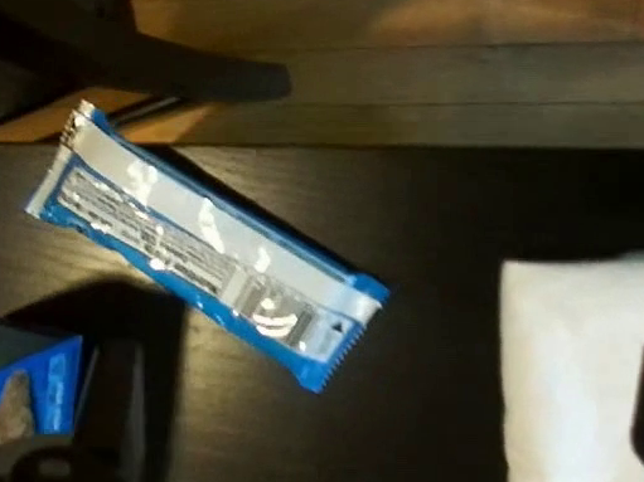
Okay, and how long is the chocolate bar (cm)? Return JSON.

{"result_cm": 14.3}

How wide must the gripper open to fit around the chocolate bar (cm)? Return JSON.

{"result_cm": 4.7}

